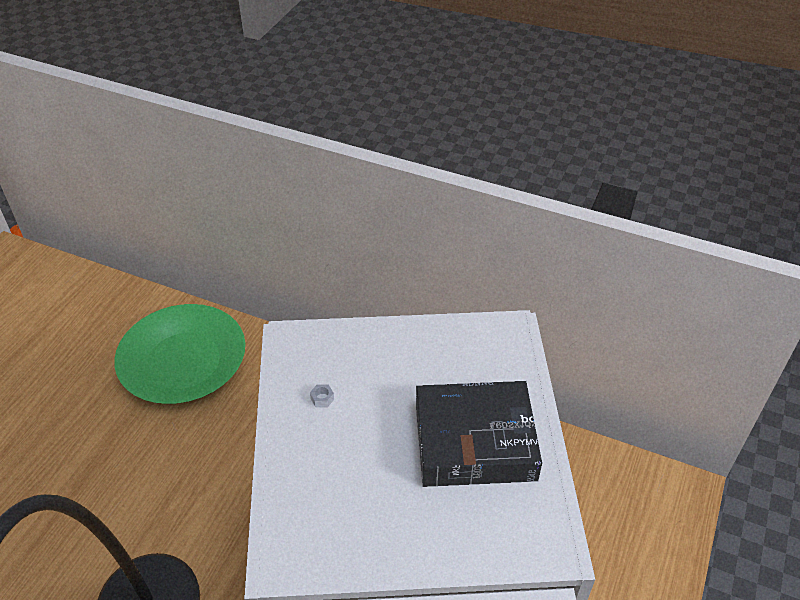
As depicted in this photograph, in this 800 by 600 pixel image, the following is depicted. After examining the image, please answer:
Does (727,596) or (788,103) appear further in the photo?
(788,103)

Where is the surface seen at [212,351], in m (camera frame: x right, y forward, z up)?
(-0.267, 1.212, -0.073)

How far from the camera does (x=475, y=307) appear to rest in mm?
1117

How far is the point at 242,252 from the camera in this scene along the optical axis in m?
1.242

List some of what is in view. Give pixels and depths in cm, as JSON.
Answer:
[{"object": "plate", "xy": [179, 353], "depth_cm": 121.0}]

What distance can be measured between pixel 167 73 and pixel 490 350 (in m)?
3.067

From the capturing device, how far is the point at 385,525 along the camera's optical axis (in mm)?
587

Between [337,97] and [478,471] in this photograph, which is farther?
[337,97]

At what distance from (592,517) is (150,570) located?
526 millimetres

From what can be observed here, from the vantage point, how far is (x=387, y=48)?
355.9cm

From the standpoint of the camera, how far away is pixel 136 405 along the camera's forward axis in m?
1.153

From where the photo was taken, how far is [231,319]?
122.8 cm

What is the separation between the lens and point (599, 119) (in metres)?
3.213

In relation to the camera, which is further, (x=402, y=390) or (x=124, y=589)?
(x=124, y=589)

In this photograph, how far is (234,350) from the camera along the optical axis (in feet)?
3.933

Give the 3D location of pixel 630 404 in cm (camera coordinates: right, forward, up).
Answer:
(30.5, 112.4, -13.8)

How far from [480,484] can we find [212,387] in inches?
24.53

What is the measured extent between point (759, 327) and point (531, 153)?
2.196 m
